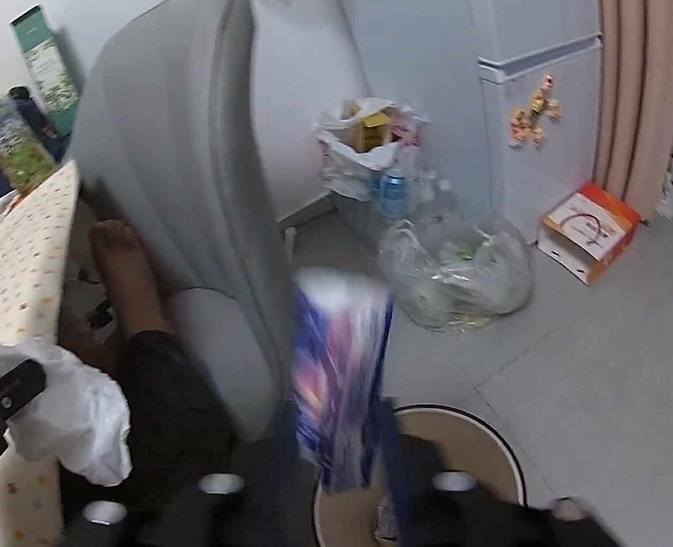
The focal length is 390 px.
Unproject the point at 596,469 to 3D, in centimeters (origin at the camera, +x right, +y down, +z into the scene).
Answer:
(56.1, 40.3, 61.8)

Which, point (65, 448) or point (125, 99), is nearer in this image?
point (65, 448)

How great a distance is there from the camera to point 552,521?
5.8cm

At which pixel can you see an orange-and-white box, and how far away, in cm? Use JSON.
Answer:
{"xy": [591, 226], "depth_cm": 90.3}

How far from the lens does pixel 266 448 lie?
0.091m

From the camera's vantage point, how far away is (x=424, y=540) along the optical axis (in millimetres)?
60

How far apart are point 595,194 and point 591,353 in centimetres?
49.6

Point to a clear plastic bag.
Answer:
(458, 271)

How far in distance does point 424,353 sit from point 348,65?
0.861 m

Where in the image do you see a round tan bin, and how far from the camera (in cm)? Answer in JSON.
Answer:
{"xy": [486, 446], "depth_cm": 40.6}

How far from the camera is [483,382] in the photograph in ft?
2.754

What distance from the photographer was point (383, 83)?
3.361ft

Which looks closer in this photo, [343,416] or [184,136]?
[343,416]

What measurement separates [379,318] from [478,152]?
0.854m

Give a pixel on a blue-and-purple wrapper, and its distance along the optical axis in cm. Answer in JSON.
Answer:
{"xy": [341, 376], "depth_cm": 11.5}

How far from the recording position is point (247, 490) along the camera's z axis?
0.244 feet

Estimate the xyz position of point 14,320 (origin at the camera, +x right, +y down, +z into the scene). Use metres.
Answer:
(-0.283, 0.033, 0.256)

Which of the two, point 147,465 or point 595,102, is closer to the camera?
point 147,465

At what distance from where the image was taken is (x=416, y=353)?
0.941 m

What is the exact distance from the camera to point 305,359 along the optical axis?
119mm

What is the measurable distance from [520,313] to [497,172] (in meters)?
0.363
